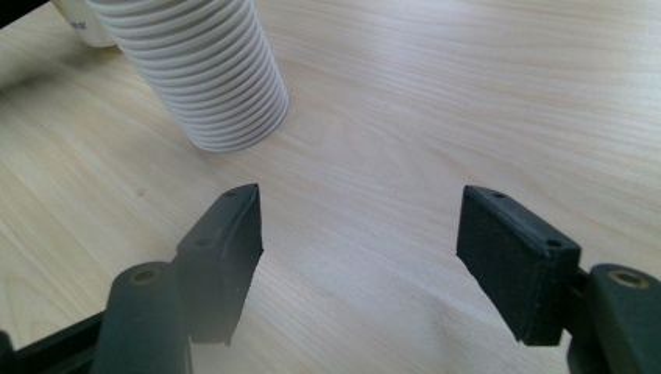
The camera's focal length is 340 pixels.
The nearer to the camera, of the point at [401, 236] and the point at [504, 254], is the point at [504, 254].
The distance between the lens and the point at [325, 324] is 14.5 centimetres.
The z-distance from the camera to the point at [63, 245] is 19.7 centimetres.
